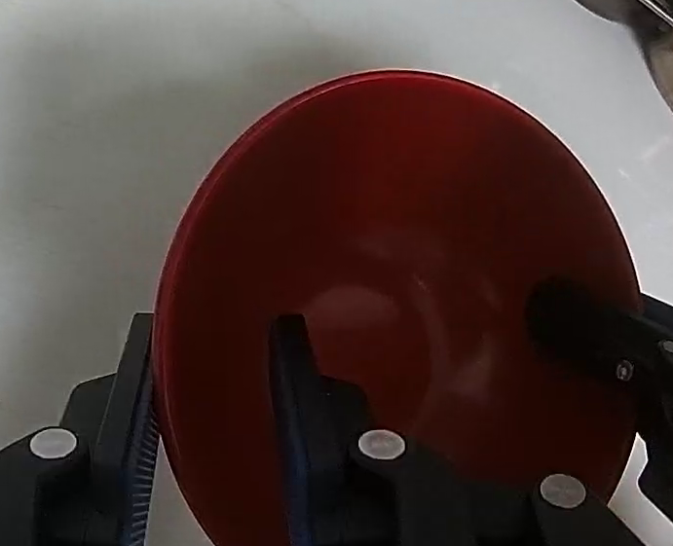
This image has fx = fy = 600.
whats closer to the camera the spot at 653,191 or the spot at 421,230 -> the spot at 421,230
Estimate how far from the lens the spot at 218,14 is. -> 333 millimetres
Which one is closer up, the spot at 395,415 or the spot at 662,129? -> the spot at 395,415
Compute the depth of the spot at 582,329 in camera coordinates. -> 129 millimetres
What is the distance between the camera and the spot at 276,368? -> 104 millimetres
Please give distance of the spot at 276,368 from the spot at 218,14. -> 293 millimetres
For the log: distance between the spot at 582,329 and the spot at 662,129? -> 445 millimetres
